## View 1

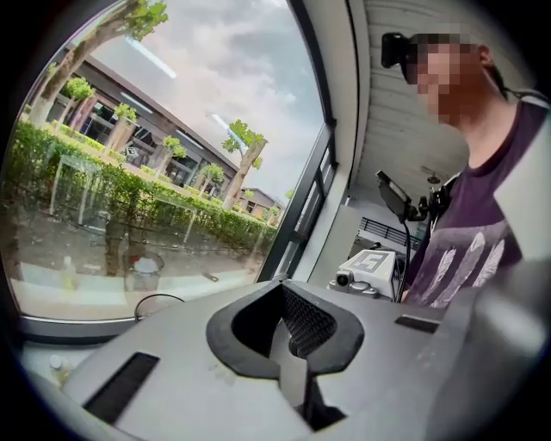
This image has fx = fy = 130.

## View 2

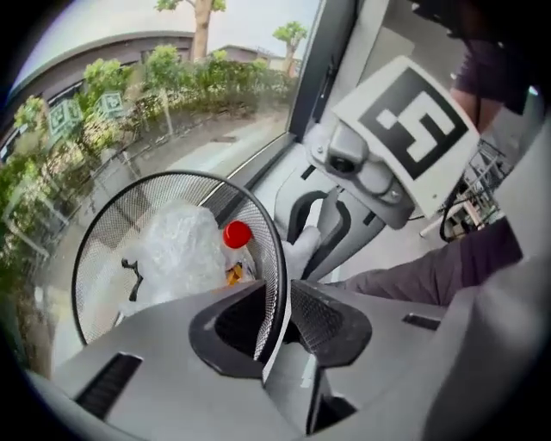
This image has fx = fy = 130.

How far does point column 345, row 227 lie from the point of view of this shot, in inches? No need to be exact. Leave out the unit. 4
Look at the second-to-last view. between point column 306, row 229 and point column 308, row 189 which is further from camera point column 306, row 229
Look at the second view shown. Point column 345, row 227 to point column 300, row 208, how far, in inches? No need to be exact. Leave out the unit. 2
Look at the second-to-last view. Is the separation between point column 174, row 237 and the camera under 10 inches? no
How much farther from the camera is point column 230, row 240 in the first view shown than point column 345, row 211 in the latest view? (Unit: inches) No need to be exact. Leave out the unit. 28
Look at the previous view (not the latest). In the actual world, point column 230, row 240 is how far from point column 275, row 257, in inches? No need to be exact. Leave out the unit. 19
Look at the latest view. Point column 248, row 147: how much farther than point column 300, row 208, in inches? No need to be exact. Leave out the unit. 16
